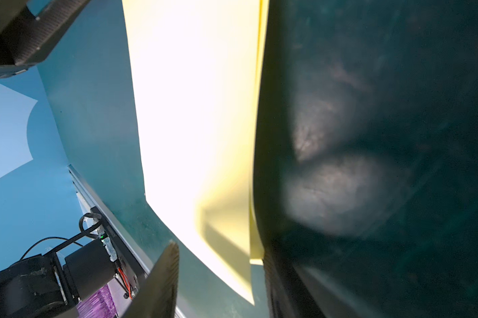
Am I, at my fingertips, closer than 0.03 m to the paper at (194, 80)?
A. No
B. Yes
A. No

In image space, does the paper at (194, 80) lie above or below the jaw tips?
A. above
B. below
A. above

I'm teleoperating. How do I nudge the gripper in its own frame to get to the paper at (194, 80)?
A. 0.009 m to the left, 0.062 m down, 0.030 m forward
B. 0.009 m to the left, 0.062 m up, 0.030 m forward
B. 0.009 m to the left, 0.062 m up, 0.030 m forward

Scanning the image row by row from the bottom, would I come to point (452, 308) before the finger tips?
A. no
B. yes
B. yes

